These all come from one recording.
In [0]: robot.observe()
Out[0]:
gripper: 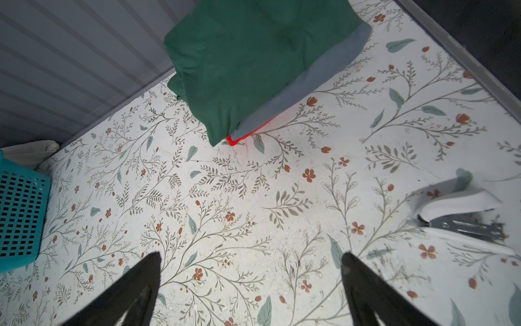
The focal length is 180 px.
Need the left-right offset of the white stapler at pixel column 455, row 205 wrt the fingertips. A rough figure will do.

7 in to the right

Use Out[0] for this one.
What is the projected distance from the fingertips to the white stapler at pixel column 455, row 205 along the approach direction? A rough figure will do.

3 in

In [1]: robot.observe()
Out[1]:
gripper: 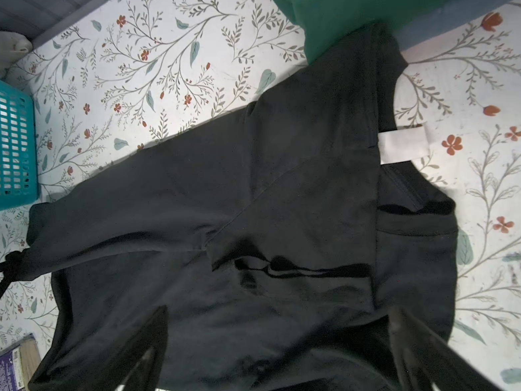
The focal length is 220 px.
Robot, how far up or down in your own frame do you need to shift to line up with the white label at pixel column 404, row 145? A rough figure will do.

1 in up

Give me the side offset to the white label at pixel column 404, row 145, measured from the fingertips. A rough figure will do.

5 in to the right

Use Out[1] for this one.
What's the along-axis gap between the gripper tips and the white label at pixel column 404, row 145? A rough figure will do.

6 in

